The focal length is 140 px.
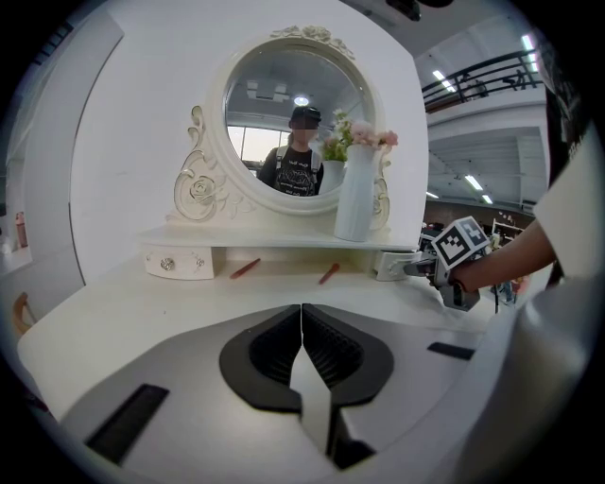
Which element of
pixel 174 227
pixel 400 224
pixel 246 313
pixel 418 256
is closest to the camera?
pixel 246 313

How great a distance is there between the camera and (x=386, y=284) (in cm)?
32.2

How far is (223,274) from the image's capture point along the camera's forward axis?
0.292 m

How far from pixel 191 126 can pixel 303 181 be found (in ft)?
1.118

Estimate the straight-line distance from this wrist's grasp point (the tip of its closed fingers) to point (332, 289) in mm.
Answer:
194

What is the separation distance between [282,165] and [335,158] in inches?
7.29

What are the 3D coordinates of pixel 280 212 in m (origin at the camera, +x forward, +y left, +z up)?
(0.371, 0.056, 0.073)

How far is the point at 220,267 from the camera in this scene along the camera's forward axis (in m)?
0.308

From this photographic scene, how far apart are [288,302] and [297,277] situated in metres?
0.093

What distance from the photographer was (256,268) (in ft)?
1.113

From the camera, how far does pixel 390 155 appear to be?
41.8cm

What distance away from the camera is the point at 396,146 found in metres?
0.419

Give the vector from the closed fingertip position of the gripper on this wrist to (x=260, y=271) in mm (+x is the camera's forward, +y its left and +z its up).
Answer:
(218, 105, -24)

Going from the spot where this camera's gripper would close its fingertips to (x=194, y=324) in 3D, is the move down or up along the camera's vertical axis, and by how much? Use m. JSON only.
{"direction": "down", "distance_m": 0.066}

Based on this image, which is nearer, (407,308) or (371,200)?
(407,308)

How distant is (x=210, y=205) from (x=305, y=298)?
317 millimetres

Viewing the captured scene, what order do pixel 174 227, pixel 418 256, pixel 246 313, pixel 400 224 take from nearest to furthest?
pixel 246 313, pixel 174 227, pixel 418 256, pixel 400 224

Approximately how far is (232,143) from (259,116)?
11.2 centimetres

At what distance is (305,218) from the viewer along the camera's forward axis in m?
0.394

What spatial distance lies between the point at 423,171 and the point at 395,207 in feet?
0.927

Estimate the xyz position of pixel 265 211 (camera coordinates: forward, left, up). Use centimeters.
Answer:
(36.6, 9.5, 7.5)

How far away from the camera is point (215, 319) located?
17.3cm

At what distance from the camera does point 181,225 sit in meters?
0.309

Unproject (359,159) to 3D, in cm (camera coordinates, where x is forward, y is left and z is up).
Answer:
(30.1, -14.0, 19.2)

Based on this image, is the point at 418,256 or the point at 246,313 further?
the point at 418,256

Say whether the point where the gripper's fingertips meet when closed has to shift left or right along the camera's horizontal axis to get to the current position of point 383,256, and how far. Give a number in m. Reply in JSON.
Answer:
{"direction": "right", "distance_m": 0.203}
